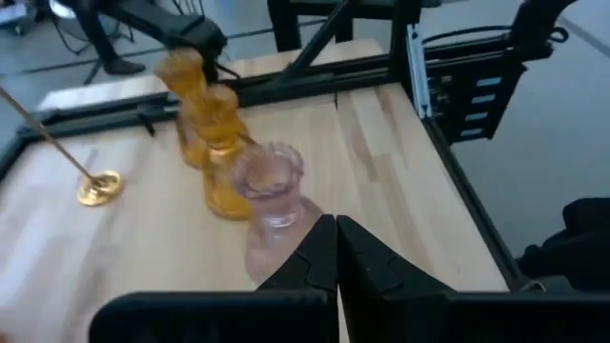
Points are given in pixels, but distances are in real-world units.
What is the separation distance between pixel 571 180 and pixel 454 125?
1.06m

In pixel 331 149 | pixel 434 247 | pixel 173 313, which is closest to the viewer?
pixel 173 313

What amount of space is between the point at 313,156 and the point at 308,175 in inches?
1.54

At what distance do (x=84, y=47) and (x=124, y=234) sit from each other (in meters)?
3.29

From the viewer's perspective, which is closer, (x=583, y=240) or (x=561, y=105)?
(x=583, y=240)

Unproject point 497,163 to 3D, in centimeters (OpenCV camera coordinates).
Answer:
(88.4, -5.2, 143.1)

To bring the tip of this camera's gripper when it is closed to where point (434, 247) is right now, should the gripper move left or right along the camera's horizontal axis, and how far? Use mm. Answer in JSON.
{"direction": "right", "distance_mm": 142}

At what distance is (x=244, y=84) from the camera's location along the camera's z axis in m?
0.61

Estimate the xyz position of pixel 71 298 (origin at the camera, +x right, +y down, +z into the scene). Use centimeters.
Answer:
(-29.4, 15.4, 37.8)

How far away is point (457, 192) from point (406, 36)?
0.28m

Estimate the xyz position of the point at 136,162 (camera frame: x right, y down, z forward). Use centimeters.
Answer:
(-29.4, -2.1, 52.7)

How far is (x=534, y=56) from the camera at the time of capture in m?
0.56

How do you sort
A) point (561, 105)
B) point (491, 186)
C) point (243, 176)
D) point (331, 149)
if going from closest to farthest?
point (243, 176)
point (331, 149)
point (491, 186)
point (561, 105)

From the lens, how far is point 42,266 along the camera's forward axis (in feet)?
1.36

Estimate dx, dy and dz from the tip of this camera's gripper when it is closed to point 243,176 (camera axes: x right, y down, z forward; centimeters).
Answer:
(-4.4, -1.8, 5.5)

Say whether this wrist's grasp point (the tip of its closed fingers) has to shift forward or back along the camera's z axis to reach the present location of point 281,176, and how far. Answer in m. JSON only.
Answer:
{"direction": "forward", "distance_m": 0.053}

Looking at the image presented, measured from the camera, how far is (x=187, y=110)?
0.27m

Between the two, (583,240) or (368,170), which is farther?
(583,240)

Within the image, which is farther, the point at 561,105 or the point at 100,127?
the point at 561,105

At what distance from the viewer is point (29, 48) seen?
2.99 m

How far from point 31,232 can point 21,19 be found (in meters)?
4.15

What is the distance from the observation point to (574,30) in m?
2.07

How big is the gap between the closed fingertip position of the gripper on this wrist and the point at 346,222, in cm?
1.2

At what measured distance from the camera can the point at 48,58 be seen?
9.185 feet

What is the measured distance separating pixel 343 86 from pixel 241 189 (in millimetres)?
467

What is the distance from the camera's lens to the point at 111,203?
0.47m

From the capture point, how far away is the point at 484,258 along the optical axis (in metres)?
0.35
